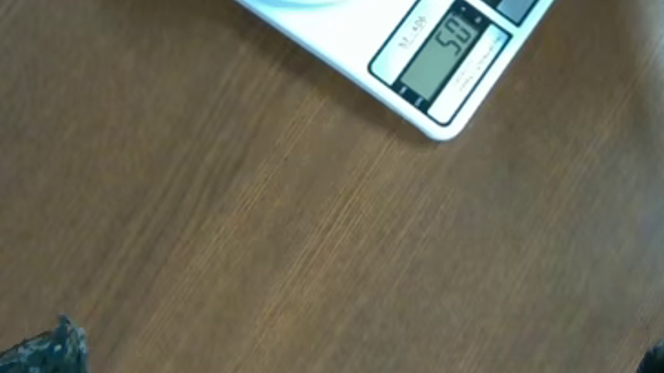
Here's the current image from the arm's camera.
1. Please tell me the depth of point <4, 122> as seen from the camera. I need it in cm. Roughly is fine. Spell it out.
thirty-six centimetres
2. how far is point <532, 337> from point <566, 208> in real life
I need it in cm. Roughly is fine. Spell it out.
seven centimetres
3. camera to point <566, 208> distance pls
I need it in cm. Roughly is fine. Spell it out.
thirty-two centimetres
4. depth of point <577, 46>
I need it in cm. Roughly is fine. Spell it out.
thirty-four centimetres
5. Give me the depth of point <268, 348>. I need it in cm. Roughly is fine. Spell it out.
thirty-three centimetres
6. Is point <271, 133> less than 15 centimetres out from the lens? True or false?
false
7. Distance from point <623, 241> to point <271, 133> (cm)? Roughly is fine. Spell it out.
twenty-one centimetres
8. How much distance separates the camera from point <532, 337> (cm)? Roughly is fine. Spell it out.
thirty-two centimetres
